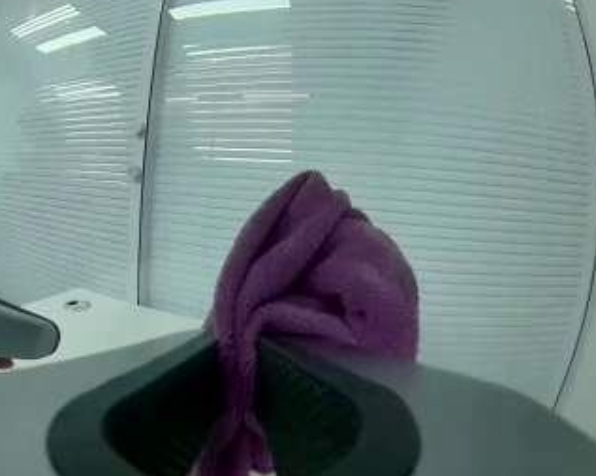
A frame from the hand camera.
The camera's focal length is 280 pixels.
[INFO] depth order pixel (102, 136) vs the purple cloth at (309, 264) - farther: pixel (102, 136)
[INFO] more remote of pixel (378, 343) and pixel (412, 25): pixel (412, 25)
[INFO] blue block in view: NO
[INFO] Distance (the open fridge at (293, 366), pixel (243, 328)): no open fridge visible
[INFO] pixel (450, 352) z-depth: 62 cm
